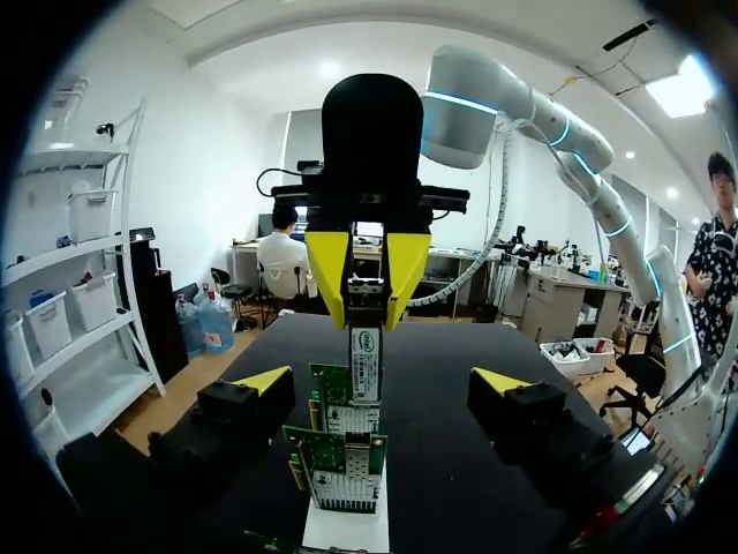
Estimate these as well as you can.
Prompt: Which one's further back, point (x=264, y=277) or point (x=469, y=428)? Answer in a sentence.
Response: Depth comparison of point (x=264, y=277) and point (x=469, y=428): the farther is point (x=264, y=277).

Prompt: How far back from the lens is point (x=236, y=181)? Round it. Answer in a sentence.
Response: Point (x=236, y=181) lies at roughly 2.4 m from the camera.

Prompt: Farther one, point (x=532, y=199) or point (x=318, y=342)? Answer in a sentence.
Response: Given point (x=532, y=199) and point (x=318, y=342), the farther one from the lens is point (x=532, y=199).

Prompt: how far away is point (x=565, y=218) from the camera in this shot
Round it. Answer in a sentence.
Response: The image puts point (x=565, y=218) at a depth of 2.6 m.

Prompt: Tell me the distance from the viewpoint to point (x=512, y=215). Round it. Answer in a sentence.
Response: Along the camera's viewing axis, point (x=512, y=215) is 2.8 m out.

